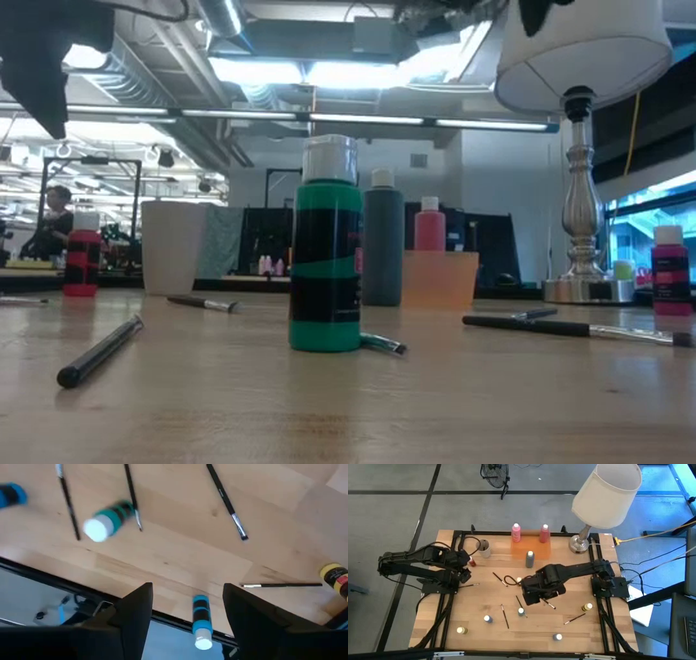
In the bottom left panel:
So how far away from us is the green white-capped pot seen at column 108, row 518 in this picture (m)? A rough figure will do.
About 0.21 meters from the camera.
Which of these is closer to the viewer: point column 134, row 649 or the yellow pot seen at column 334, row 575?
Point column 134, row 649 is in front.
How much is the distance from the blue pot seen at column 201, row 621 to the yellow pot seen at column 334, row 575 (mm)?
Looks like 223 millimeters.
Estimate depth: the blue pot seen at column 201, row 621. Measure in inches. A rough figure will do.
About 12 inches from the camera.
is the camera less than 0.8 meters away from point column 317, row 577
yep
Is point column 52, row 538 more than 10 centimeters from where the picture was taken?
yep
